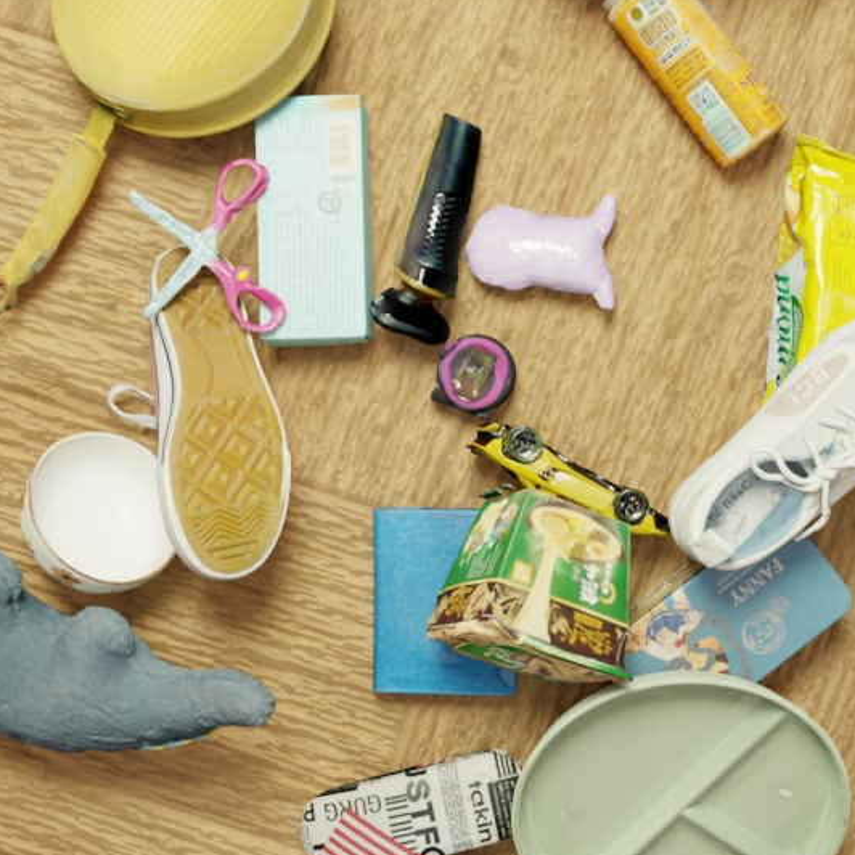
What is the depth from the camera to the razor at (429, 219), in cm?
103.8
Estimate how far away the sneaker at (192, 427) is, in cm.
102.1
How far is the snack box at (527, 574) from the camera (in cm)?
97.8
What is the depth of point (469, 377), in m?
1.021
